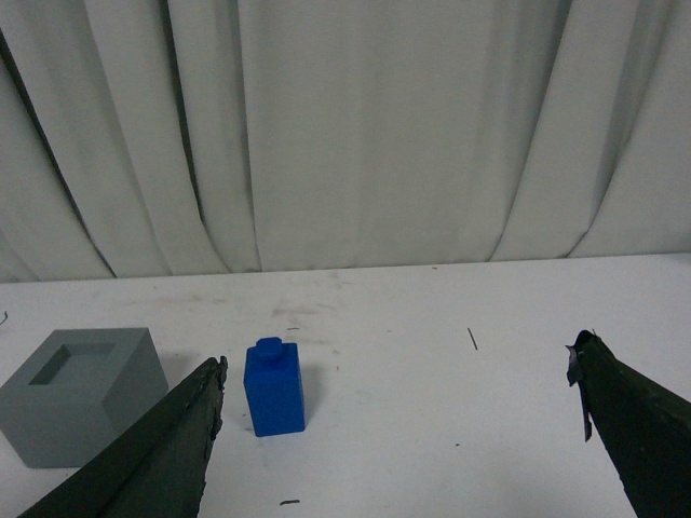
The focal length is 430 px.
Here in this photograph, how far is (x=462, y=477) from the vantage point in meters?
0.348

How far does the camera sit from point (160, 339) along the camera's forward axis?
1.661 feet

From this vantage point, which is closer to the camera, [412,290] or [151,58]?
[151,58]

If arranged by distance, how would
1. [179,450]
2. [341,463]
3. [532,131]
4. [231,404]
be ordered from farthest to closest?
[532,131] > [231,404] > [341,463] > [179,450]

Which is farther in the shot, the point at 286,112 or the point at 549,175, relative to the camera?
the point at 549,175

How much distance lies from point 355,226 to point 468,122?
189mm

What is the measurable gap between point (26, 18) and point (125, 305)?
0.331 m

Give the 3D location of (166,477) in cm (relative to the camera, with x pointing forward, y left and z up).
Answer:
(7.6, 3.2, -3.8)

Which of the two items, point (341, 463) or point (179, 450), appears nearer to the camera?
point (179, 450)

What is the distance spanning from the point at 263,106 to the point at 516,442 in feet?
1.365

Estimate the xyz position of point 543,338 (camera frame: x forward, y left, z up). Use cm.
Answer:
(49.1, -22.6, -8.5)

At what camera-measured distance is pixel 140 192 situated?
0.531m

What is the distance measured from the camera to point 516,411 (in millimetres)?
402

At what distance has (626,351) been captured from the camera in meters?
0.469

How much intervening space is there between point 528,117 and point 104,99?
1.571 feet

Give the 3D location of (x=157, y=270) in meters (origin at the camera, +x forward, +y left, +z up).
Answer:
(0.615, 0.271, -0.009)

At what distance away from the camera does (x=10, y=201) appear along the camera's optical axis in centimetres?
52.7

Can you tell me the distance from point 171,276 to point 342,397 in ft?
1.113

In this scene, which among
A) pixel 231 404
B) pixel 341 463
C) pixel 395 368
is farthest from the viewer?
pixel 395 368

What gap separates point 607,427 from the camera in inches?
3.52

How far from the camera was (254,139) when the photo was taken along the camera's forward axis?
0.486m

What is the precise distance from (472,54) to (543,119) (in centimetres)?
11.4

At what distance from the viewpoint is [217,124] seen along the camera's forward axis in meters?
0.476
